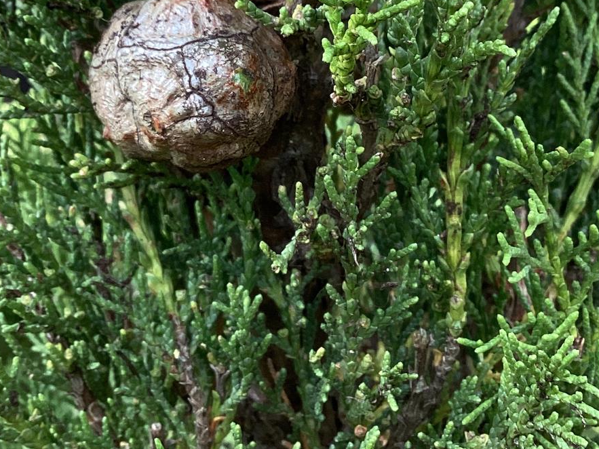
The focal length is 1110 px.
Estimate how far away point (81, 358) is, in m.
0.207
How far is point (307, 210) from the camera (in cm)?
17.8
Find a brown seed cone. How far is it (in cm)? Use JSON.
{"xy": [189, 80], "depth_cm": 16.1}
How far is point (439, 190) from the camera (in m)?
0.196
